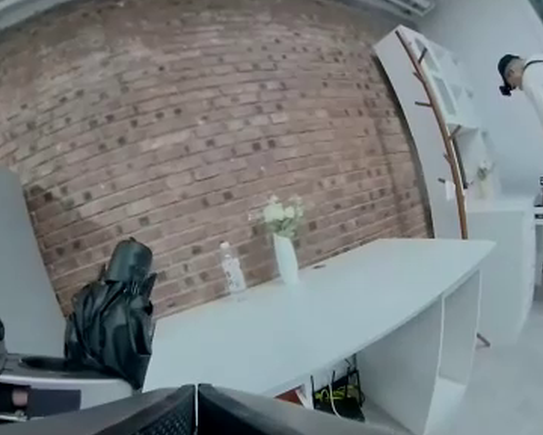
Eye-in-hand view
Which lies at a shorter distance from the camera: the spot at pixel column 346, row 169 or the bottle @ column 237, row 269?
1. the bottle @ column 237, row 269
2. the spot at pixel column 346, row 169
-> 1.
Which is more close to camera, the spot at pixel column 184, row 252 or the spot at pixel column 12, row 228?
1. the spot at pixel column 184, row 252
2. the spot at pixel column 12, row 228
-> 2.
How far is it from the bottle @ column 237, row 269 over to the spot at pixel column 205, row 298?
1. 0.213 meters
2. 0.146 meters
-> 1.
Can you tell how far the spot at pixel column 205, row 298 is from the camera?
1. 0.426 meters
2. 0.854 meters
-> 2.
I need to know: is the spot at pixel column 335, row 242 nearer the camera than the spot at pixel column 107, row 240 is?
1. Yes
2. No
-> 2.
the spot at pixel column 276, row 177 further than 2 meters from cam
1. Yes
2. No
-> 2.
Between the spot at pixel column 184, row 252 and the spot at pixel column 276, row 177, what's the distance?
1. 2.284 meters
2. 0.521 meters
3. 1.091 meters
-> 2.
how far is it the spot at pixel column 12, row 228 to the spot at pixel column 335, row 242
1. 1.322 meters
2. 2.586 meters
-> 1.
